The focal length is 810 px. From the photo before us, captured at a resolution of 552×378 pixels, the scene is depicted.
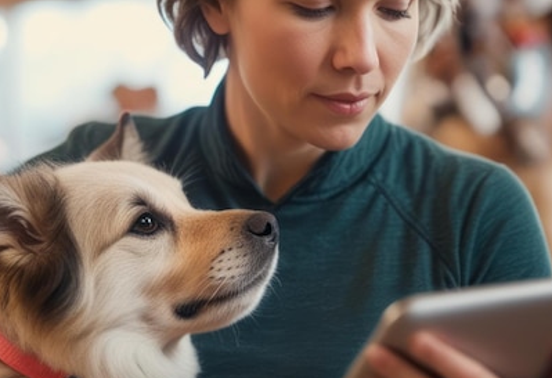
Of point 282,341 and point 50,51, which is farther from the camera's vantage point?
point 50,51

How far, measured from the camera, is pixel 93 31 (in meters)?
6.02

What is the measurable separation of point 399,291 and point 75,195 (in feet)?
1.34

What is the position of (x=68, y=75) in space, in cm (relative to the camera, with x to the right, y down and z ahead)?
(-161, -88, 626)

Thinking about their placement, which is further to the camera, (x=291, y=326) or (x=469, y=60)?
(x=469, y=60)

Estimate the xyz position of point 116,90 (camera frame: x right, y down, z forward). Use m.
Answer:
(-0.25, -0.15, 1.26)

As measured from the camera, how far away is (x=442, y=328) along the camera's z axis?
66 cm

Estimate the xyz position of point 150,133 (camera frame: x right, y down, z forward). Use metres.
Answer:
(-0.18, -0.08, 1.15)

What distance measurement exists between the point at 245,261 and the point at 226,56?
316 mm

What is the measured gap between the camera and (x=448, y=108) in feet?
10.7

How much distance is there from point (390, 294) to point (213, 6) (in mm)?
425

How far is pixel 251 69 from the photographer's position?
3.16ft

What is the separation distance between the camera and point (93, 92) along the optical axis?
6015mm

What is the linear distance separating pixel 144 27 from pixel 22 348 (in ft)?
16.0

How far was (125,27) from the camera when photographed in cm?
581

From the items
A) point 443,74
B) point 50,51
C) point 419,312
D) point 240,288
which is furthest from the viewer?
point 50,51

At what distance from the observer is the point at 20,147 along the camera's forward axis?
660 centimetres

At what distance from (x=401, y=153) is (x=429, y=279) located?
0.19 meters

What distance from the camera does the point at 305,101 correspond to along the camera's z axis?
94cm

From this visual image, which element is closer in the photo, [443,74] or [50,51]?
[443,74]

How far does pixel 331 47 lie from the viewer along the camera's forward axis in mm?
906

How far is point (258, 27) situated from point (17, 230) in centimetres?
36

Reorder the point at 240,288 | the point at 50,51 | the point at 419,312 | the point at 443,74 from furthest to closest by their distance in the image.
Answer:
1. the point at 50,51
2. the point at 443,74
3. the point at 240,288
4. the point at 419,312
